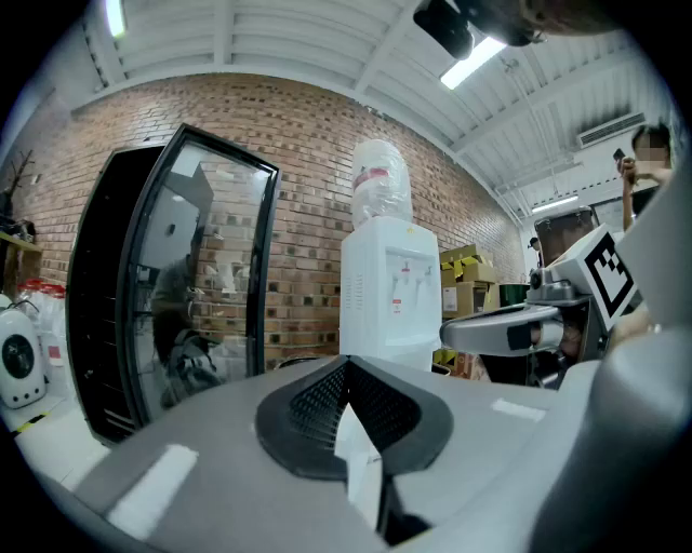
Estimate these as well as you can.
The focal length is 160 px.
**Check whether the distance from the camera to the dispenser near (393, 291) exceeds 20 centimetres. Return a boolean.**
true

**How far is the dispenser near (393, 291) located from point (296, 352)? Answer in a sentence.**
The distance of the dispenser near (393, 291) from point (296, 352) is about 53.6 centimetres.

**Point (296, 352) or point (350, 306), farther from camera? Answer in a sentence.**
Comparing point (296, 352) with point (350, 306), the object at greater depth is point (296, 352).

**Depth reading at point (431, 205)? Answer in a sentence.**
The range from the camera to point (431, 205) is 131.3 centimetres.

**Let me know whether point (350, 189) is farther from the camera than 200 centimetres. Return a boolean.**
false

